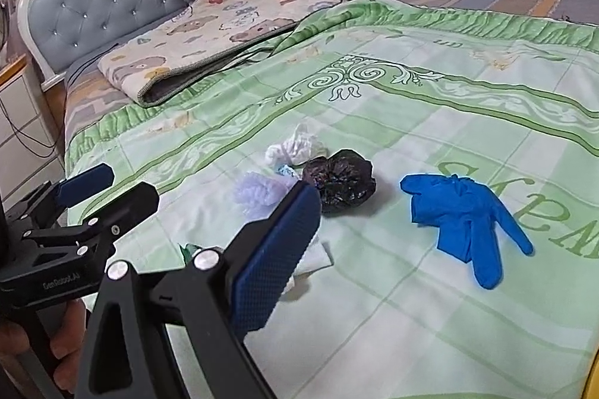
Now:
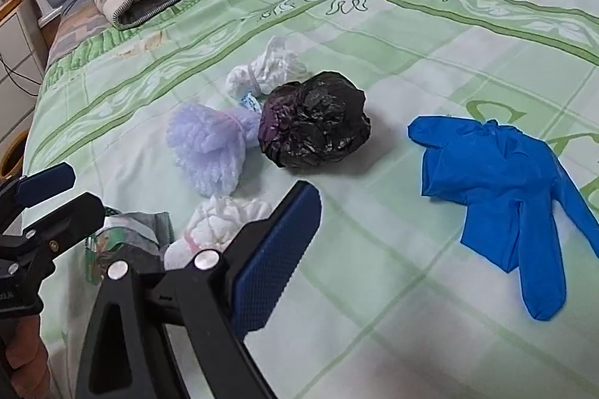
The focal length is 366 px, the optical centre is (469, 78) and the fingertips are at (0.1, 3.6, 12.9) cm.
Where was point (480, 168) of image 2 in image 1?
[445, 203]
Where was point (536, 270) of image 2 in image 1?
[482, 260]
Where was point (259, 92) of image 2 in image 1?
[291, 163]
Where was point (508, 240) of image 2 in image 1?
[465, 244]
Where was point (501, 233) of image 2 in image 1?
[460, 240]
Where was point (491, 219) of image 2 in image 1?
[454, 233]
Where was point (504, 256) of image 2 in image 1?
[462, 253]
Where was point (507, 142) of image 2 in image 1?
[461, 187]
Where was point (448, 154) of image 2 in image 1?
[426, 196]
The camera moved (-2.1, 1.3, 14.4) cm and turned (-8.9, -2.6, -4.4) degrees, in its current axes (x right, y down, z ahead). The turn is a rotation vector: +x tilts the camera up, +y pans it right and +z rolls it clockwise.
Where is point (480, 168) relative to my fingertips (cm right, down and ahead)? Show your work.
Same point in image 1: (445, 203)
Lens distortion: too large to triangulate
Estimated depth ≈ 20.5 cm
Right of the camera ≈ 0.6 cm
Down from the camera ≈ 5.2 cm
Offset = (right, down, depth) - fingertips = (0.6, 5.2, 20.5) - (0.1, 3.6, 12.9) = (0.5, 1.6, 7.6) cm
Is that point where the fingertips would close? no
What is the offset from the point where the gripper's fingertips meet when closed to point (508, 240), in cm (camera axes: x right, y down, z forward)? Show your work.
Same point in image 1: (465, 244)
Lens distortion: too large to triangulate
Estimated depth ≈ 18.5 cm
Right of the camera ≈ 2.1 cm
Down from the camera ≈ 8.9 cm
Offset = (right, down, depth) - fingertips = (2.1, 8.9, 18.5) - (0.1, 3.6, 12.9) = (2.0, 5.3, 5.6) cm
Is that point where the fingertips would close? no
